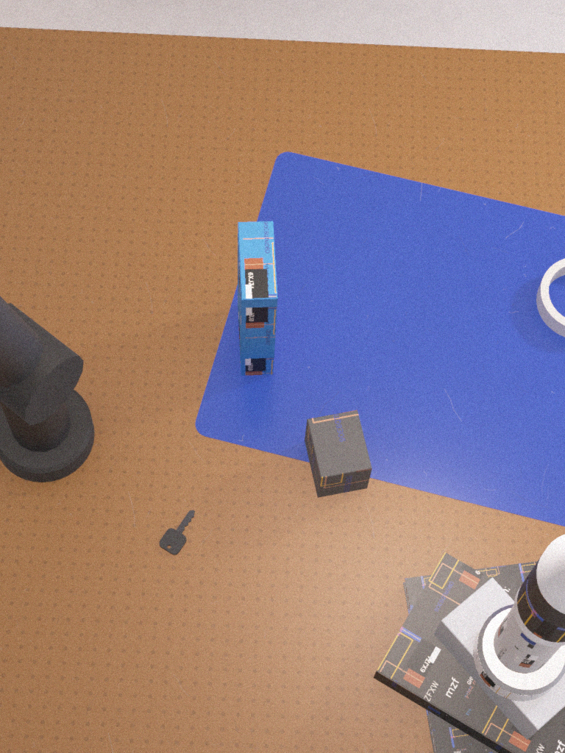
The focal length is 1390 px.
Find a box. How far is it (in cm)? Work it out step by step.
Position in the image: (338, 454)
Endpoints: (329, 414), (346, 491)
Size in the image = sqrt((346 - 329)^2 + (491 - 414)^2) = 79 px
Actual size ≈ 8.5 cm
Distance from the camera = focal length * actual size / size in the image = 1390 * 8.5 / 79 = 149.6 cm
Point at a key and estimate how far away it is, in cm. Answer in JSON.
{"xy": [176, 536], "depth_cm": 144.8}
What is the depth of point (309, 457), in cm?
148.1
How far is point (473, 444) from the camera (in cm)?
150.3
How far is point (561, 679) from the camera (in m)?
1.298
